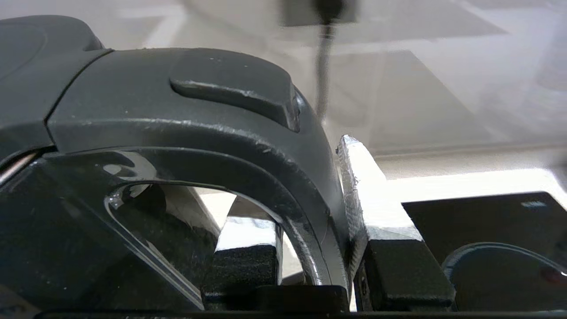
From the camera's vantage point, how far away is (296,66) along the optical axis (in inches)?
14.43

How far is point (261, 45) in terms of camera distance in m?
0.35

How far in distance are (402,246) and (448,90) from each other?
0.40 m

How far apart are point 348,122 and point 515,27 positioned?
22.9 cm

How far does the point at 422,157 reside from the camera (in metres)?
0.48

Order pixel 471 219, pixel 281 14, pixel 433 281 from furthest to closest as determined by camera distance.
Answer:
1. pixel 471 219
2. pixel 281 14
3. pixel 433 281

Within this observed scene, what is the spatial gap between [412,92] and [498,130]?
174 millimetres

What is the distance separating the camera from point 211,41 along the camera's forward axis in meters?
0.34

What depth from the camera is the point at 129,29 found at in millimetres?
325

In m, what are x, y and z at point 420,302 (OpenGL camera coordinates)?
(0.031, -0.032, -0.065)

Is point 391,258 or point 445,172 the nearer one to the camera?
point 391,258

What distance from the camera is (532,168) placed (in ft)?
1.60

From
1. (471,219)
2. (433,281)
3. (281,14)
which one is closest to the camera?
(433,281)

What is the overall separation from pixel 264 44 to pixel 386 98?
183mm

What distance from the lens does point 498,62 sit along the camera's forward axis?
37.8 cm

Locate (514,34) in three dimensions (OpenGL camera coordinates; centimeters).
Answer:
(28.4, 15.9, -35.5)

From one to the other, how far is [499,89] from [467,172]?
14.6 centimetres

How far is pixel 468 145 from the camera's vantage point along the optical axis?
470mm

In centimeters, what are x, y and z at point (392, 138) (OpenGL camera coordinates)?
(16.7, 3.9, -44.9)

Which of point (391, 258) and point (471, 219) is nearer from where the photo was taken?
point (391, 258)

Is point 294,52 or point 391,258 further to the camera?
point 294,52

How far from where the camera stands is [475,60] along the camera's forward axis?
0.38m

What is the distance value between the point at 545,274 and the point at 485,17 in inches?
12.97
